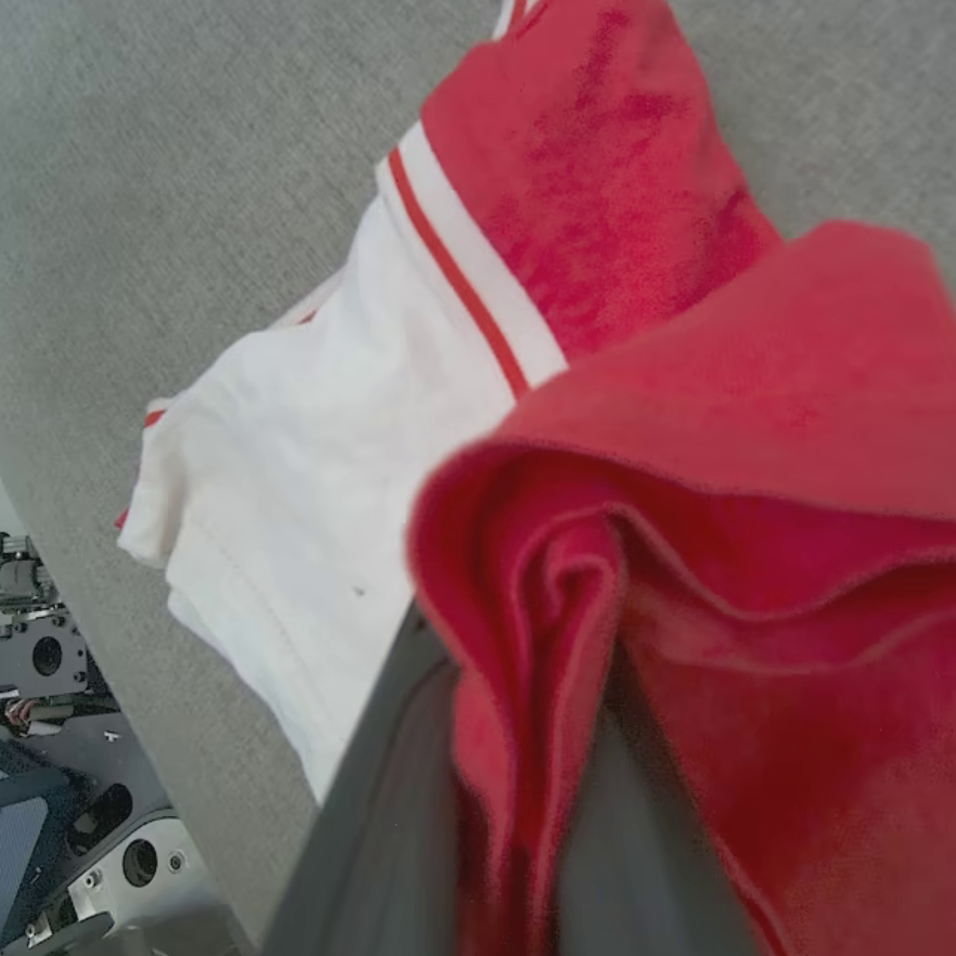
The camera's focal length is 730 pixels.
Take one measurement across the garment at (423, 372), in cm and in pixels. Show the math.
Real size ≈ 17.9 cm
Endpoints: (204, 638), (690, 50)
Apparent size = sqrt((690 - 204)^2 + (638 - 50)^2) = 763 px
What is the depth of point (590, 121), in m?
0.149
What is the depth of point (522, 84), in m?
0.147
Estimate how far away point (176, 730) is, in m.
0.205
